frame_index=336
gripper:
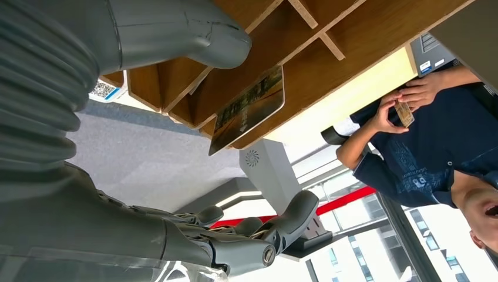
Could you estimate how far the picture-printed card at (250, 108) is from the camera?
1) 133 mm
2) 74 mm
1)
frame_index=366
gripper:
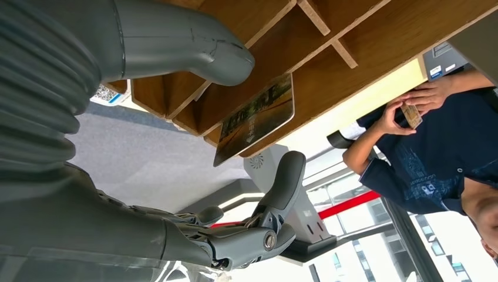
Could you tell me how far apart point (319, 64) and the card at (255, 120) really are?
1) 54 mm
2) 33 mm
1)
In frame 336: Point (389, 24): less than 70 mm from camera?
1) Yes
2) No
2)
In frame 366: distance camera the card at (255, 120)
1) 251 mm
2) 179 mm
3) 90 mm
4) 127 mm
4)
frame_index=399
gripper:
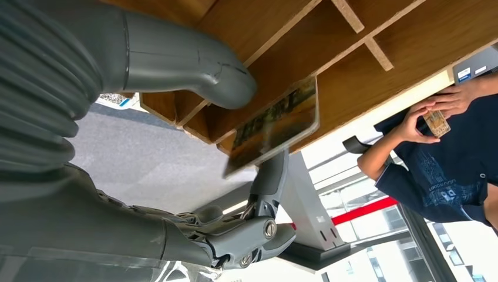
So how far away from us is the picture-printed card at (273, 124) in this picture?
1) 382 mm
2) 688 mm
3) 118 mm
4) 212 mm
3)
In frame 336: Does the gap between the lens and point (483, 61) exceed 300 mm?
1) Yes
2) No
2)
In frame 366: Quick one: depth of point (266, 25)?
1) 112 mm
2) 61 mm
1)
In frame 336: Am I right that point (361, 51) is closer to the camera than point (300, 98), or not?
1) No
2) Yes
2)
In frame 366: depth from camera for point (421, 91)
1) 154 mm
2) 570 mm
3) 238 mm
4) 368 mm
2)
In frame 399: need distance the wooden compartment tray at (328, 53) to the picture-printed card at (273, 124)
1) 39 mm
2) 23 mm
1)
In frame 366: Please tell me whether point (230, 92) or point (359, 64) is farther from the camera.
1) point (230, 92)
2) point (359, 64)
1)
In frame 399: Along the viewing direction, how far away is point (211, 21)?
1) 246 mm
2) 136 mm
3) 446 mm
2)
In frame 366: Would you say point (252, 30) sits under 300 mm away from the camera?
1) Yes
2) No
1)
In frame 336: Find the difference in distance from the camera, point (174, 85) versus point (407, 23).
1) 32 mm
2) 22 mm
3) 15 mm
1)
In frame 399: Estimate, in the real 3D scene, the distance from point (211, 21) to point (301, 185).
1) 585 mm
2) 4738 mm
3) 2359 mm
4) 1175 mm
4)
